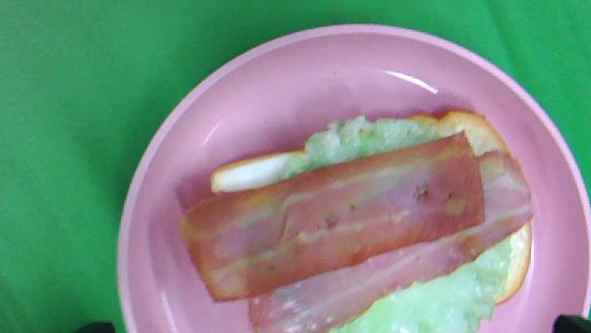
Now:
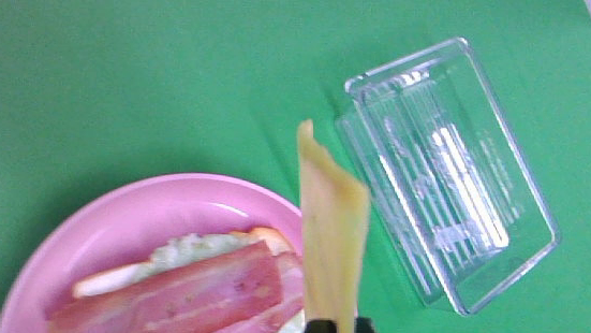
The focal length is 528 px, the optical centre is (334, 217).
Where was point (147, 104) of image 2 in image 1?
out of view
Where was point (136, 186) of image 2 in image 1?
[289, 43]
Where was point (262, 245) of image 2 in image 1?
[459, 139]
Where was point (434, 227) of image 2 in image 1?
out of view
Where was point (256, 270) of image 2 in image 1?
[449, 174]
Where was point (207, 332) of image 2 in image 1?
[376, 251]
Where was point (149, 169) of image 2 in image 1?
[310, 20]
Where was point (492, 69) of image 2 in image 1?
out of view
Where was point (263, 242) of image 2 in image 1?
[461, 134]
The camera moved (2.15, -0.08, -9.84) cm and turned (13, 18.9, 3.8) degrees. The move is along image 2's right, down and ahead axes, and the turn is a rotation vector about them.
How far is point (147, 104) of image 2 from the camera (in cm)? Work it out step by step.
Same point in image 1: out of view, so can't triangulate
Depth: about 35.0 cm
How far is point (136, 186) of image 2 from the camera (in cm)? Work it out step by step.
Same point in image 1: (289, 43)
Lens distortion: small
With the camera's turn undone = (289, 43) rotated by (-13, -18.9, -3.8) degrees = (99, 169)
Parallax in x = 99 - 136 = -37 px
Pixels from centre = 99 - 334 = -235 px
Depth = (focal length * move right - pixels from centre * move ahead) / parallax = (528 * 2.15 - (-235) * (-9.84)) / (-37) = (1135.2 - 2312.4) / (-37) = -1177.2 / (-37) = 31.8 cm
